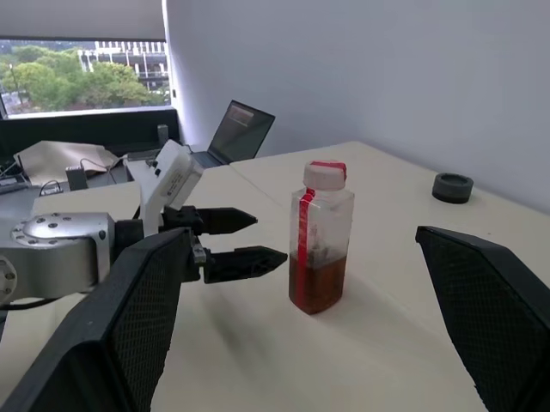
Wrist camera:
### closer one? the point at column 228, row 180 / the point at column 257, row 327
The point at column 257, row 327.

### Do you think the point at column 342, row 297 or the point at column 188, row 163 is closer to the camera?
The point at column 188, row 163.

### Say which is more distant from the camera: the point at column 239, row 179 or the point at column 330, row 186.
The point at column 239, row 179.

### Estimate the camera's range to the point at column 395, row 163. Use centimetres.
74.7 centimeters.

